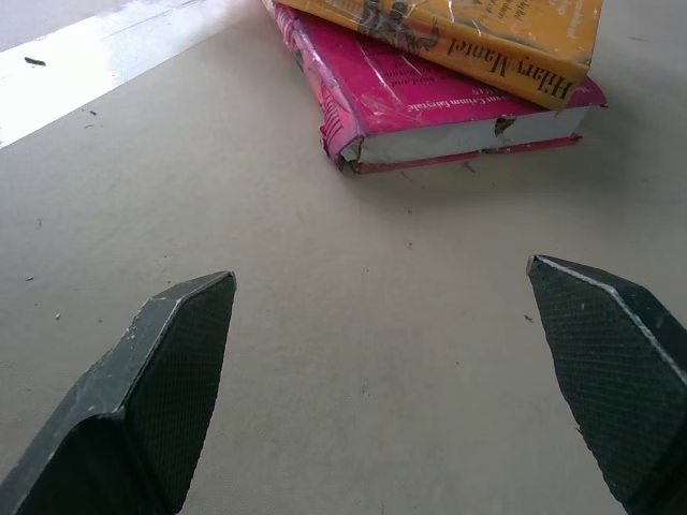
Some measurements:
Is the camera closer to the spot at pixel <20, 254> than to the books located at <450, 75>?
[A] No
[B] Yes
B
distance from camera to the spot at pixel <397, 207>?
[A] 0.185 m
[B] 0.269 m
A
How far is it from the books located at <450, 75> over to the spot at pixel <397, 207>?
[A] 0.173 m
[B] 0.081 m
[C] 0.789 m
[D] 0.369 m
B
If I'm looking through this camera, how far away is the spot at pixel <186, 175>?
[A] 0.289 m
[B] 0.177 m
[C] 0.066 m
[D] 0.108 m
B
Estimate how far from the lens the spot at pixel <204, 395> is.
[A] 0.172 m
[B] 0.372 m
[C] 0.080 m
C
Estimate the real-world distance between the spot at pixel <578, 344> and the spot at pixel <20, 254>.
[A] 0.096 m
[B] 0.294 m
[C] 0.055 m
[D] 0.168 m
D
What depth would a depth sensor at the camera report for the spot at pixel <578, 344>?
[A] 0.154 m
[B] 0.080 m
B
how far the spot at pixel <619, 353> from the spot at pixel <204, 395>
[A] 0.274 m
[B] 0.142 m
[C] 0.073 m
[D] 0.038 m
C
